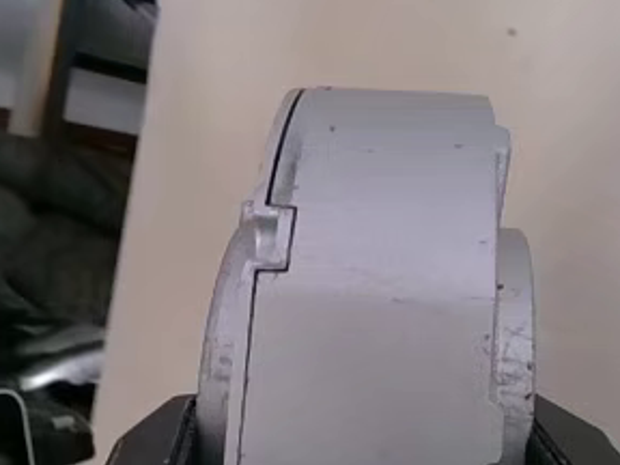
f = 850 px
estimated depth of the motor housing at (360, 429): 3.2 in.
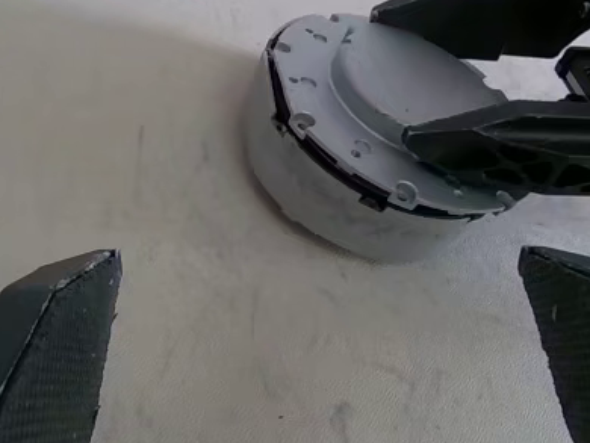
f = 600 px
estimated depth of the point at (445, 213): 6.9 in.
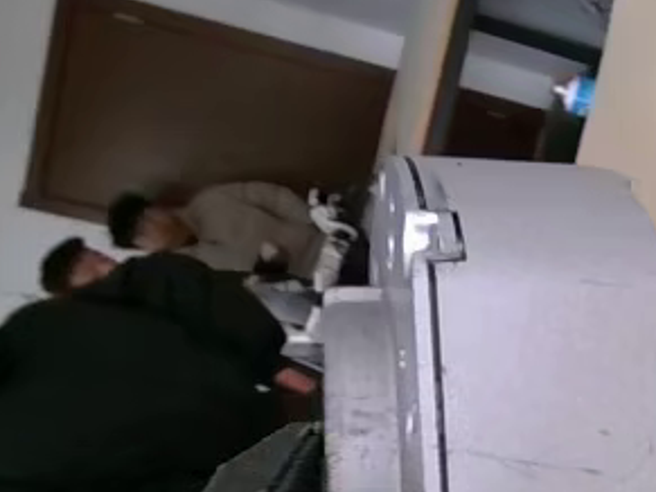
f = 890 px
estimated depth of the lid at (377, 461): 3.7 in.
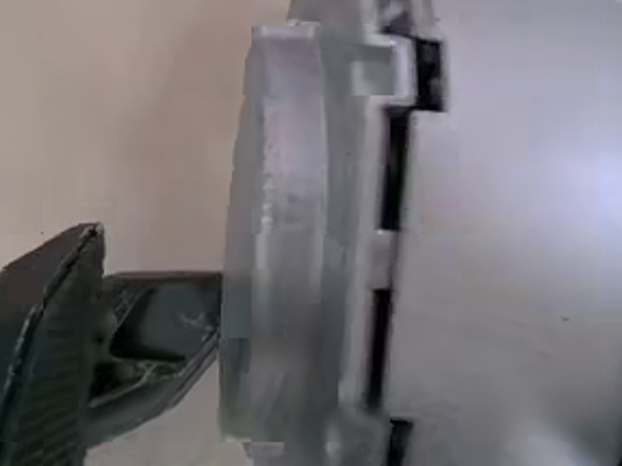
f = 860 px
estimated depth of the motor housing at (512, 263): 3.1 in.
